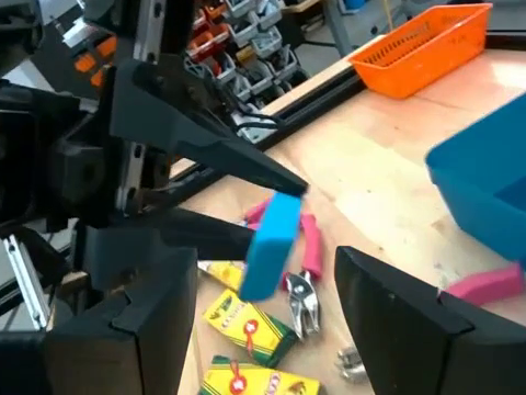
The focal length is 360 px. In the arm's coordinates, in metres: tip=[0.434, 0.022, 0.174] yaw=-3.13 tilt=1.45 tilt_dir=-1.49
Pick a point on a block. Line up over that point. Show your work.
Block: at (273, 244)
Where the gripper would land: (265, 260)
Error right in the picture: about 0.005 m
Error up in the picture: about -0.003 m
Picture right, in the arm's axes = (cos(yaw), sin(yaw)) = (cos(-3.13), sin(-3.13)) = (-1.000, -0.012)
Picture up, in the arm's axes = (-sin(yaw), cos(yaw)) = (0.012, -1.000)
Move = error right * picture right + error up * picture up = 0.005 * (-1.000, -0.012) + (-0.003) * (0.012, -1.000) = (-0.005, 0.003) m
Goal = tip + move = (0.434, 0.022) + (-0.005, 0.003) = (0.429, 0.025) m
Distance to move = sqrt((-0.005)^2 + 0.003^2) = 0.006 m
Lined up before moving (within 0.02 m)? 0.006 < 0.02, so yes
